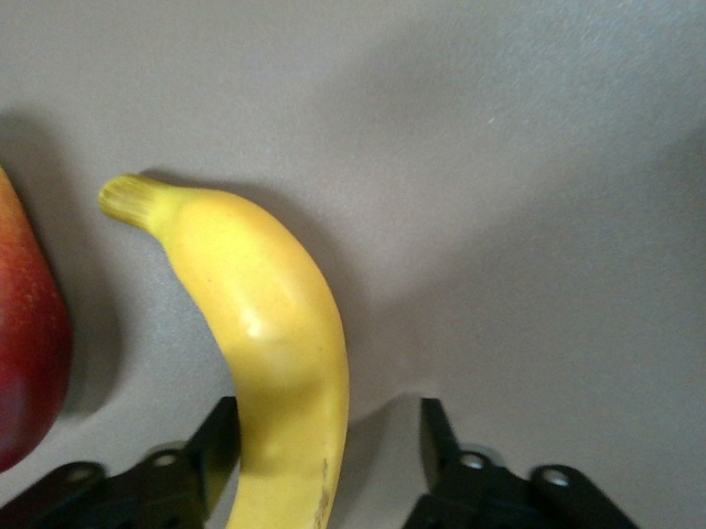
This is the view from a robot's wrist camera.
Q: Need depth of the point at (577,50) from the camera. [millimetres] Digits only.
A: 134
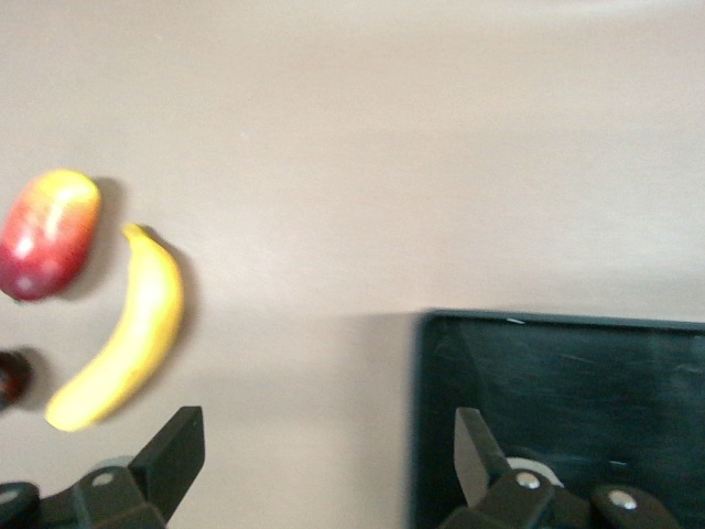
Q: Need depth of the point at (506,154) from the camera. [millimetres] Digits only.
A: 340
